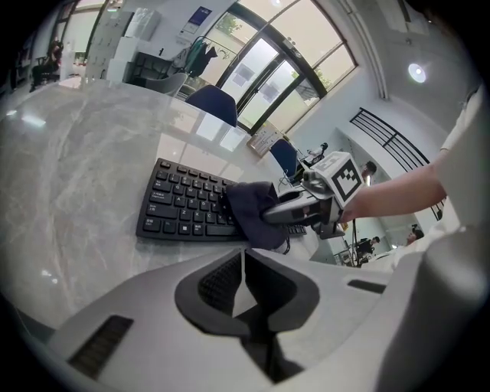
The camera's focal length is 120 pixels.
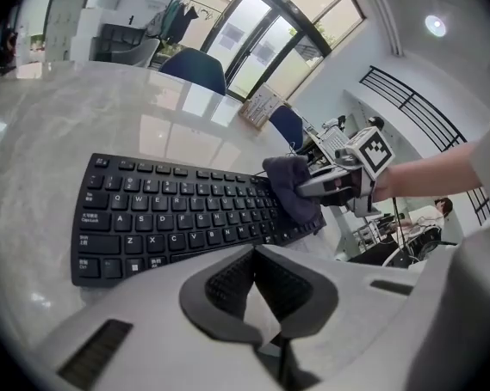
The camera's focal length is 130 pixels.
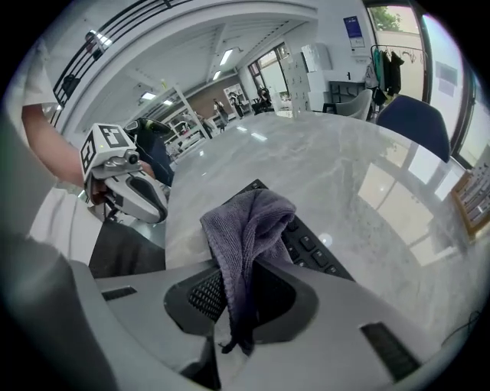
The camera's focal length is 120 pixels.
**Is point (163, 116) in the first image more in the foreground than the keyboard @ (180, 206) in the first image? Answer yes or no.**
No.

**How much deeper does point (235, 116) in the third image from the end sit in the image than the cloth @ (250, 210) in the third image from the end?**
Approx. 68 cm.

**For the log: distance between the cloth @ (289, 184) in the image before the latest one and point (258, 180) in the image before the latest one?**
Approx. 6 cm.

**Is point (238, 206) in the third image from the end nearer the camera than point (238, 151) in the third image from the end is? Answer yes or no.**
Yes.

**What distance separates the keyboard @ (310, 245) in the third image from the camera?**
Approx. 11 cm.

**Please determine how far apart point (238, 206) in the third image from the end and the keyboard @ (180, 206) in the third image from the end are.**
Approx. 10 cm.

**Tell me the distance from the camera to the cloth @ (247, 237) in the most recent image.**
Approx. 10 cm.

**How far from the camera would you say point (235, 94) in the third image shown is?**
Approx. 397 cm.

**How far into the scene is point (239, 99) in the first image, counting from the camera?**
Approx. 266 cm.

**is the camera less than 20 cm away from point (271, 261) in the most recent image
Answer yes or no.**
Yes.

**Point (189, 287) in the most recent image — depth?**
Approx. 5 cm.

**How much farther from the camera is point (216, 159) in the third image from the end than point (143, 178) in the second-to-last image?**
19 cm.

